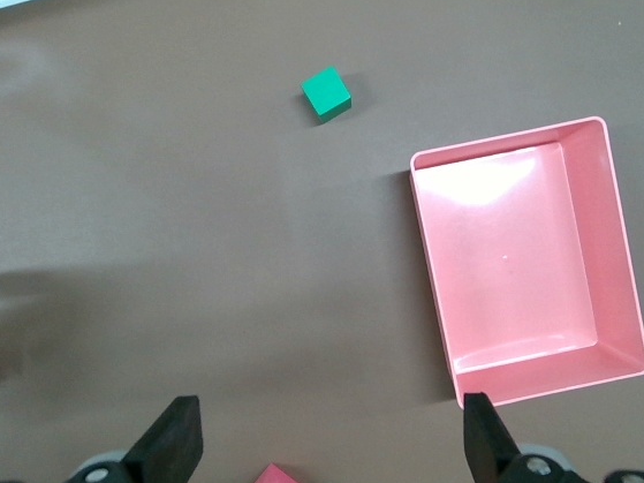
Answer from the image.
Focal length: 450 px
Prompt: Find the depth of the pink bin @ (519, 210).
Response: I'd estimate 63.6 centimetres.

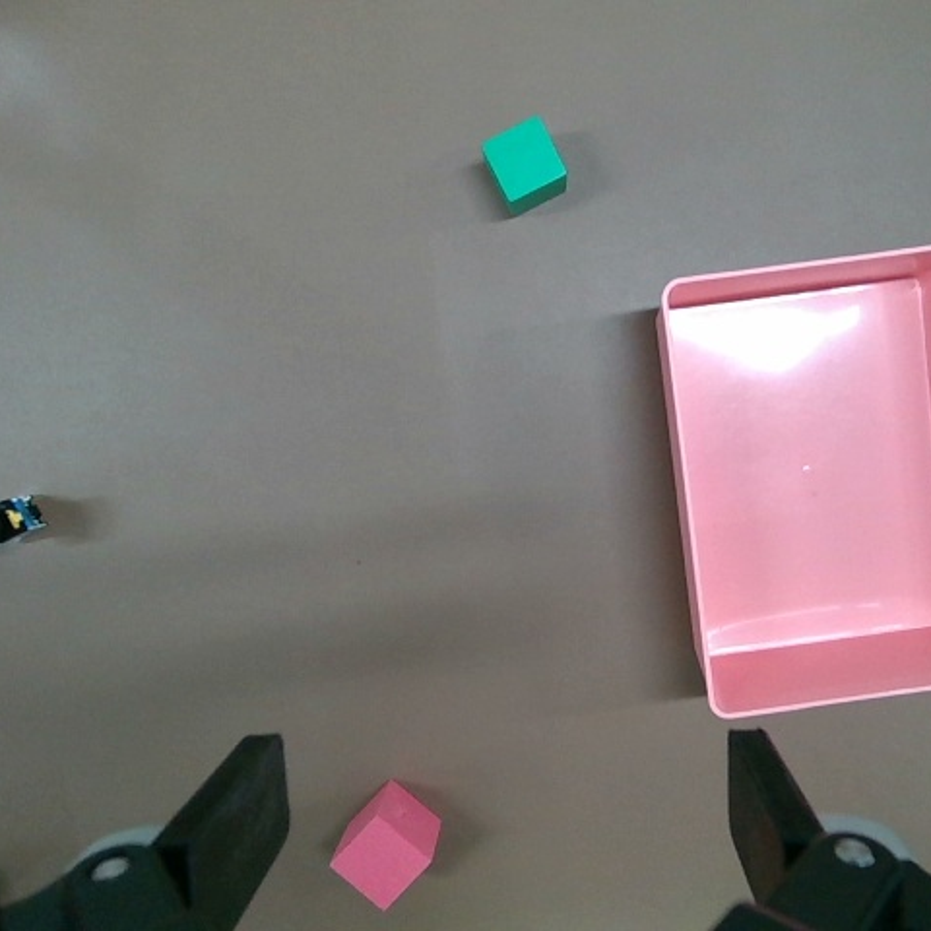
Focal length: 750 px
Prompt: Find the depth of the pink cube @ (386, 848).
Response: I'd estimate 59.7 centimetres.

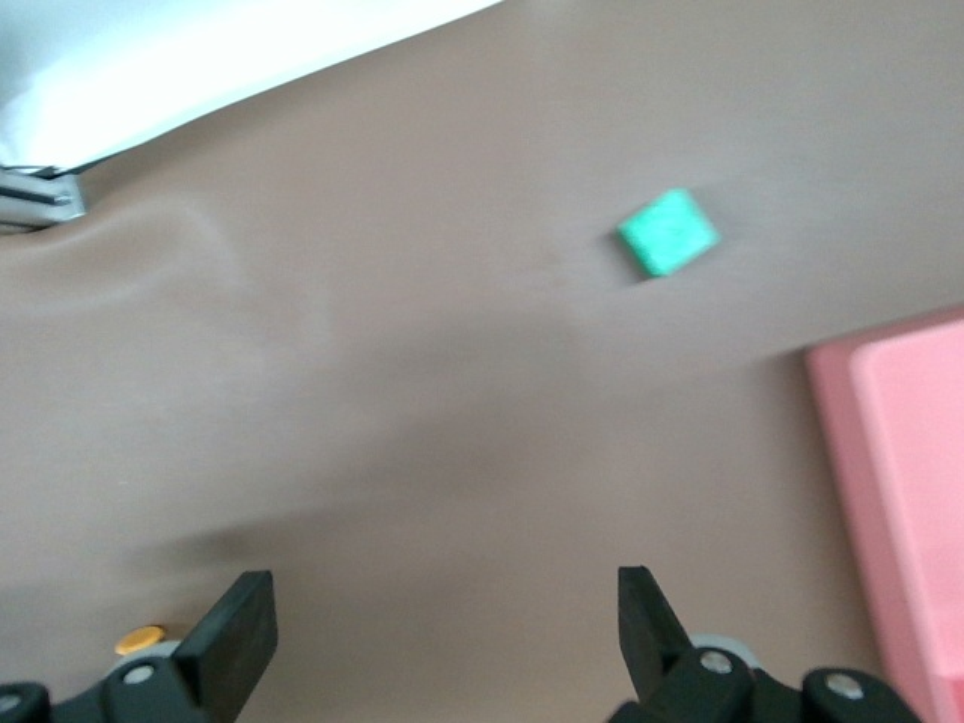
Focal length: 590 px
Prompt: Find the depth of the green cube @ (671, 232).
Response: I'd estimate 43.4 centimetres.

